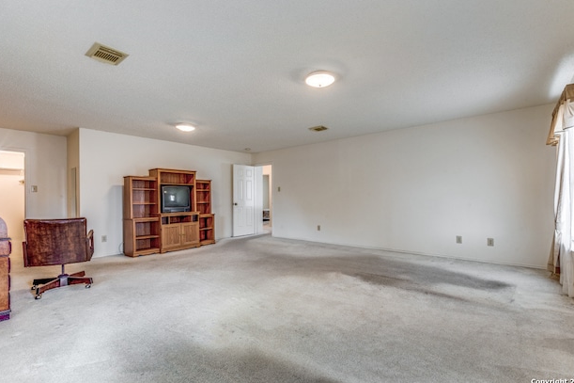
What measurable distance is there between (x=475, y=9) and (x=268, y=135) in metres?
4.21

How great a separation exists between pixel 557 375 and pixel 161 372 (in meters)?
2.44

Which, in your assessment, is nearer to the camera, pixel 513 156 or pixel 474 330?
pixel 474 330

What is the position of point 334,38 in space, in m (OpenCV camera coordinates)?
(0.39, -1.25, 2.21)

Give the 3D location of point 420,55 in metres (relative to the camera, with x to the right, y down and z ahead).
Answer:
(1.23, -1.26, 2.49)

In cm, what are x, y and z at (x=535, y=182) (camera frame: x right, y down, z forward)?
(369, -14, 397)

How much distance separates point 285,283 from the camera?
3.38 meters

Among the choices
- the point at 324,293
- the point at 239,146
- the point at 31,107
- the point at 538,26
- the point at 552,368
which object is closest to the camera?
the point at 552,368

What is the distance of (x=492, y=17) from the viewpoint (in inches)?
77.2

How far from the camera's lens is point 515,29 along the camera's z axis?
210 cm

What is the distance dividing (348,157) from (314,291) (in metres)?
3.60

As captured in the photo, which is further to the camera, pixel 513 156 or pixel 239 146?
pixel 239 146

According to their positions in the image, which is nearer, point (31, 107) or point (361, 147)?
point (31, 107)

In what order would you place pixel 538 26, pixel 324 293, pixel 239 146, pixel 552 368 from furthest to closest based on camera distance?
pixel 239 146 → pixel 324 293 → pixel 538 26 → pixel 552 368

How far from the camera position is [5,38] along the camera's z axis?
7.13 feet

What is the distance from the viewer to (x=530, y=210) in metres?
4.00

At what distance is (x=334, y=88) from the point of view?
327 cm

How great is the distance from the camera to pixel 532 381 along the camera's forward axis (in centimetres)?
156

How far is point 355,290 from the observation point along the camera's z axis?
10.3 feet

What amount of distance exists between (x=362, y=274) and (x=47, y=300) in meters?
3.75

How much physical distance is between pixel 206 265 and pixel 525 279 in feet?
14.6

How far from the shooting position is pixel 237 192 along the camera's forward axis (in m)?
7.45

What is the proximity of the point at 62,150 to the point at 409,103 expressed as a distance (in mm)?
6708
